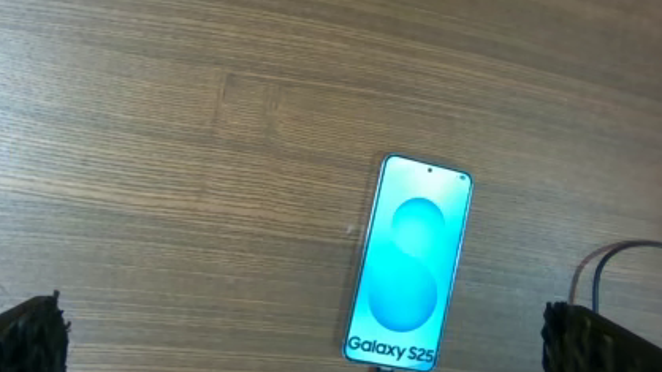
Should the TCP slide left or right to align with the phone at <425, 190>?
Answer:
Right
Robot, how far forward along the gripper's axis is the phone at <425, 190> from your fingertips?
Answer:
24.7 cm
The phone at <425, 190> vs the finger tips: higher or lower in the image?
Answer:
Higher
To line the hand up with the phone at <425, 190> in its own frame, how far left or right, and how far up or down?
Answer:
Right by 8.0 cm, then down by 11.8 cm
